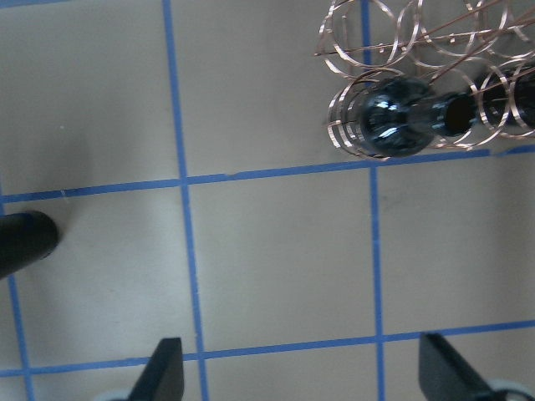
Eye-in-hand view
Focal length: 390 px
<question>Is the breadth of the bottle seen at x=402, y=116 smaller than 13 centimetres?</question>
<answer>yes</answer>
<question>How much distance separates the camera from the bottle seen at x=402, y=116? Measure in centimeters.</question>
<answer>approximately 30.4 centimetres</answer>
